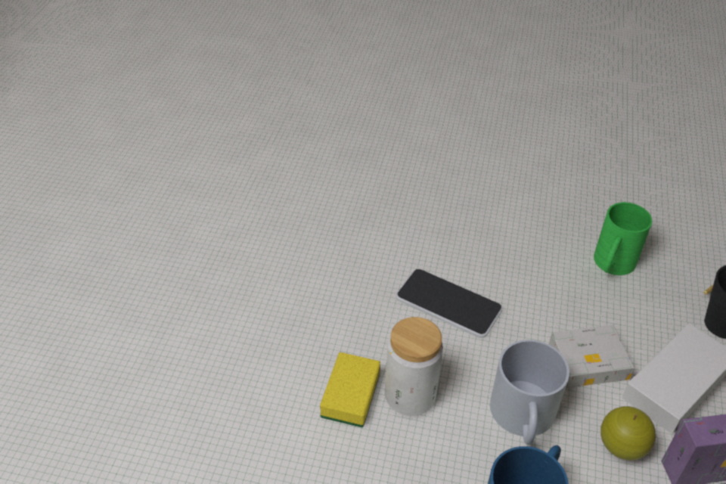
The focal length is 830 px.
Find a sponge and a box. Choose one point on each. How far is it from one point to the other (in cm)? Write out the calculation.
Sponge: pixel (350, 389), depth ≈ 109.9 cm
Box: pixel (593, 355), depth ≈ 115.1 cm
Gap in the image plane ≈ 33.7 cm
Depth gap = 115.1 - 109.9 = 5.2 cm
Straight-line distance = √(gap in the image plane² + depth gap²) = √(33.7² + 5.2²) = 34.1 cm
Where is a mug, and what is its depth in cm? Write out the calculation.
Position in the image: (528, 466)
Edge pixels: (492, 464), (560, 464)
Size in the image = 560 - 492 = 68 px
Real size ≈ 7.8 cm
Depth = focal length × real size / size in the image = 830 × 7.8 / 68 = 95.2 cm
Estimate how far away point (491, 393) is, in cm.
111.1
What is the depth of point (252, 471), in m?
1.045
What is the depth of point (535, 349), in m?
1.097
